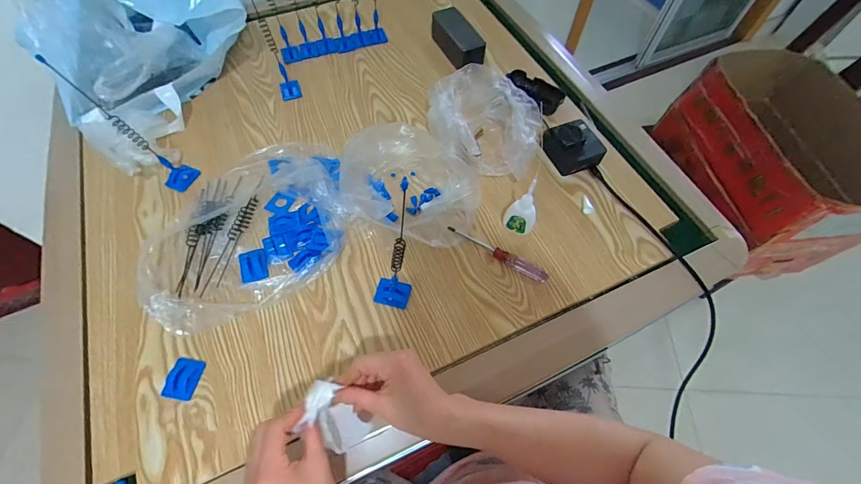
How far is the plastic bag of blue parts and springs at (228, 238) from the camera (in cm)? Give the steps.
Opposite edges: (139, 302), (338, 171)
Actual size ≈ 32.6 cm
Apparent size = √((338 − 139)² + (302 − 171)²) = 238 px
Focal length ≈ 380 px
Depth = focal length × actual size / apparent size = 380 × 32.6 / 238 = 52.1 cm
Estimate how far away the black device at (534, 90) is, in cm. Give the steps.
Opposite edges: (513, 70), (555, 112)
Actual size ≈ 10.5 cm
Apparent size = √((555 − 513)² + (112 − 70)²) = 59 px
Depth = focal length × actual size / apparent size = 380 × 10.5 / 59 = 67.6 cm
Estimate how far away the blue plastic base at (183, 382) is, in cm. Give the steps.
Opposite edges: (192, 358), (173, 400)
Actual size ≈ 5.3 cm
Apparent size = √((192 − 173)² + (400 − 358)²) = 46 px
Depth = focal length × actual size / apparent size = 380 × 5.3 / 46 = 43.8 cm
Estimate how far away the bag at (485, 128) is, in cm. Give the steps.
Opposite edges: (438, 80), (532, 160)
Actual size ≈ 19.5 cm
Apparent size = √((532 − 438)² + (160 − 80)²) = 123 px
Depth = focal length × actual size / apparent size = 380 × 19.5 / 123 = 60.2 cm
